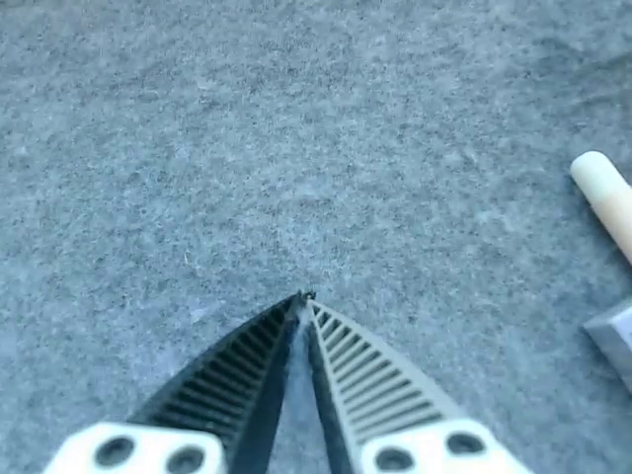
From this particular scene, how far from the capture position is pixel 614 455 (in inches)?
4.95

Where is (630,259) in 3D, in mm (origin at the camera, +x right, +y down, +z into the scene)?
(96, 7, 137)

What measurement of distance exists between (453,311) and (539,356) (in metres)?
0.028

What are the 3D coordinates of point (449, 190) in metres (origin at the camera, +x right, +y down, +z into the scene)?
(0.047, -0.017, 0.158)

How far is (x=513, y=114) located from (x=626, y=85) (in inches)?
1.54

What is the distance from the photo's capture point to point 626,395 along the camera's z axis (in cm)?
13.0

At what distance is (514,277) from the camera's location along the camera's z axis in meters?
0.146

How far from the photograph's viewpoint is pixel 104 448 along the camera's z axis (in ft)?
0.241

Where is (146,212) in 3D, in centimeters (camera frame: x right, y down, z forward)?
(-6.9, -1.0, 18.3)

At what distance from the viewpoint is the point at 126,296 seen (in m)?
0.174

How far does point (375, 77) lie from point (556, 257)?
0.094 meters

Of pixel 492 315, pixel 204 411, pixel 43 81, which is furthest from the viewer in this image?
pixel 43 81

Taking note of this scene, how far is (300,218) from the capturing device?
167mm

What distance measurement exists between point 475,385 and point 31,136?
216mm

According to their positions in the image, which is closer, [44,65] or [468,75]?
[468,75]

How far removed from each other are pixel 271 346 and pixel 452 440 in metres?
0.051

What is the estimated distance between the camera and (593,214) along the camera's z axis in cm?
14.6

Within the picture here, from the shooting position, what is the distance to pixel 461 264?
0.150 metres

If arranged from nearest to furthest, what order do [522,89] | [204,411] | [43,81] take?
[204,411] < [522,89] < [43,81]

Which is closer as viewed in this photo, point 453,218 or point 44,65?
point 453,218

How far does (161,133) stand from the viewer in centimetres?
19.2

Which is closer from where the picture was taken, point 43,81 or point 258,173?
point 258,173

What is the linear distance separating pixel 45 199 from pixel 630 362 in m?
0.224
